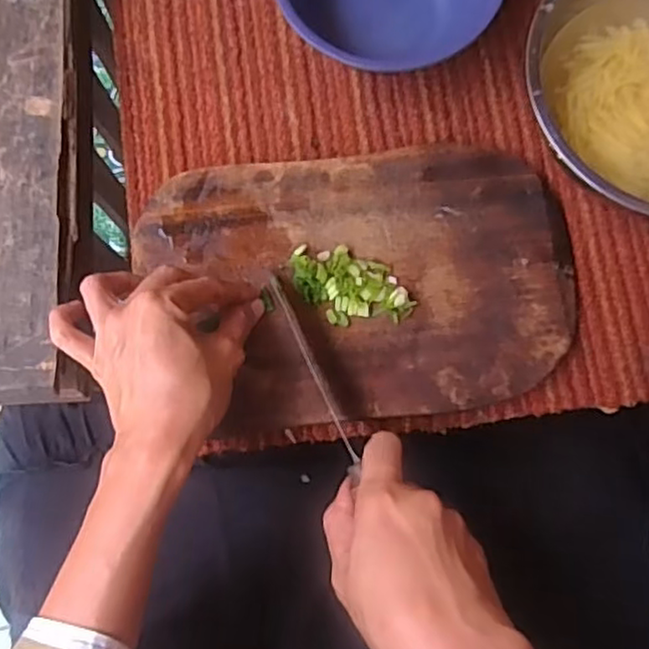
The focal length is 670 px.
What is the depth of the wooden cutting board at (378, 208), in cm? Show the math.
Endpoints: (132, 267), (562, 211)
Actual span ≈ 28.9 cm
Span in pixels = √((562 − 132)² + (267 − 211)²) = 434 px
Depth = focal length × actual span / span in pixels = 670 × 28.9 / 434 = 44.6 cm
